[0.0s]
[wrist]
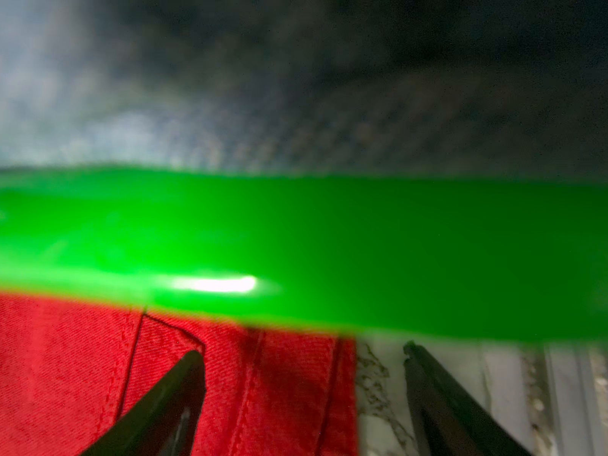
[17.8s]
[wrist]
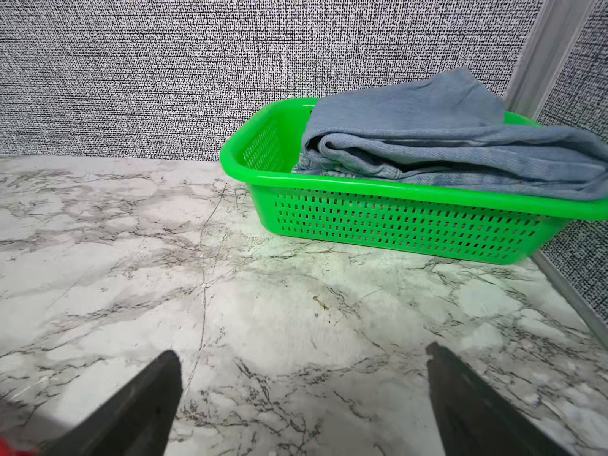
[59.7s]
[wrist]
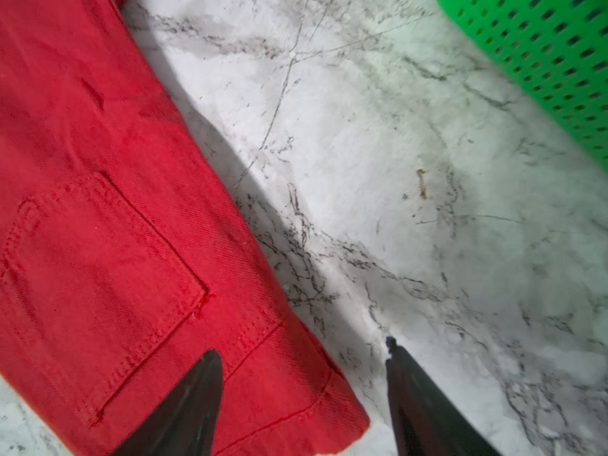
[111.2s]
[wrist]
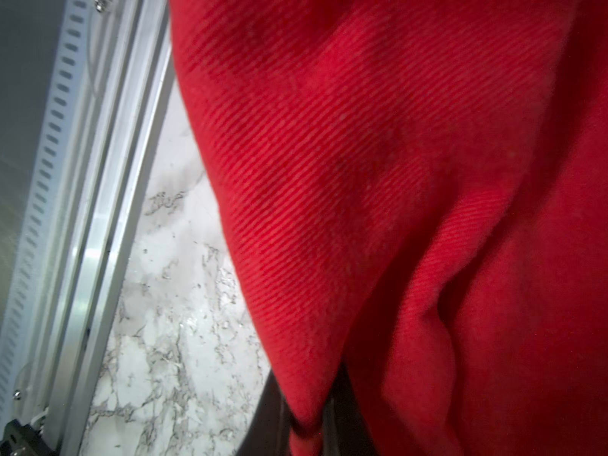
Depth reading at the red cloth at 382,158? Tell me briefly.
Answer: Roughly 2.4 inches from the viewpoint.
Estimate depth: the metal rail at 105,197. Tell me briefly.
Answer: Roughly 8.2 inches from the viewpoint.
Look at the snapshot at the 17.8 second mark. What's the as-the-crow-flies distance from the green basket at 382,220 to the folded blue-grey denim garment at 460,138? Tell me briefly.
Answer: About 3.7 inches, straight-line.
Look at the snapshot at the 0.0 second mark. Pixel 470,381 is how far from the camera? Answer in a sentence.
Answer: It's roughly 3.5 inches from the lens.
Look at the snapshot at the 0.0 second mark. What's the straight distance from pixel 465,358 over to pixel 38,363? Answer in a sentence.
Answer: I'd say 8.2 inches.
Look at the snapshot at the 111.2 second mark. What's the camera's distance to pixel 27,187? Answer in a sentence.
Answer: Pixel 27,187 sits about 9.3 inches away.
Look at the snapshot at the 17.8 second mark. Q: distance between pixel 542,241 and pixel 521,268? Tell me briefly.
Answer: roughly 1.9 inches
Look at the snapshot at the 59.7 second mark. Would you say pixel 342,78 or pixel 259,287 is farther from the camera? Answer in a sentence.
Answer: I think pixel 342,78.
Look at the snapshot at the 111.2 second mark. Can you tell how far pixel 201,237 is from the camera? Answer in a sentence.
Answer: Pixel 201,237 sits about 7.1 inches away.
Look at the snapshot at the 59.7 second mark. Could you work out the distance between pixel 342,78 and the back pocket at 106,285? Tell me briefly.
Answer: Around 7.7 inches, point to point.
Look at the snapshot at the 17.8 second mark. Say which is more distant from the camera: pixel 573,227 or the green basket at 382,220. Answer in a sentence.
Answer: The more distant is pixel 573,227.
